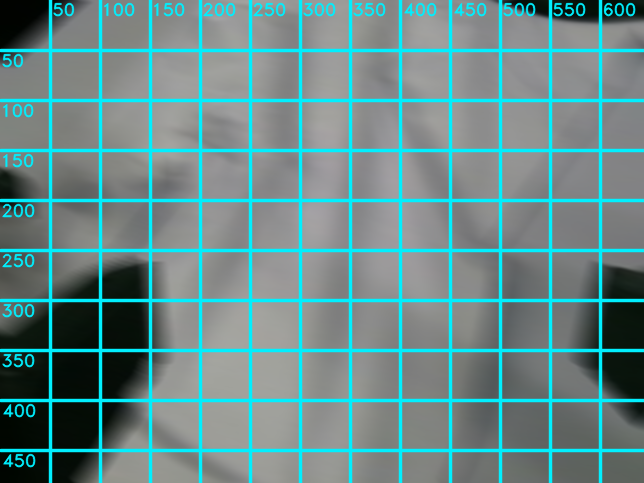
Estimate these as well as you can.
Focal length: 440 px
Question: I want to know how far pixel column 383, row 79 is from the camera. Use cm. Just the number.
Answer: 27.0

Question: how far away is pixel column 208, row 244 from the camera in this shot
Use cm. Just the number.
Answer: 25.3

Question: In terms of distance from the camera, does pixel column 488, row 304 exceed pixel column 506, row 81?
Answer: nope

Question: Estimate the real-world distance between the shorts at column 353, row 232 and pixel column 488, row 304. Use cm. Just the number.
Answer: 7.3

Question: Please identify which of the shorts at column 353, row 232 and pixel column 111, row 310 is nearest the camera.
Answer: pixel column 111, row 310

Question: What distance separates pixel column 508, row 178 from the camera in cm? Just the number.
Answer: 21.2

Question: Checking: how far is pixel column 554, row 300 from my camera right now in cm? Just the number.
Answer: 17.8

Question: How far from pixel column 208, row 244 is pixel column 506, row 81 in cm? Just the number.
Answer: 19.1

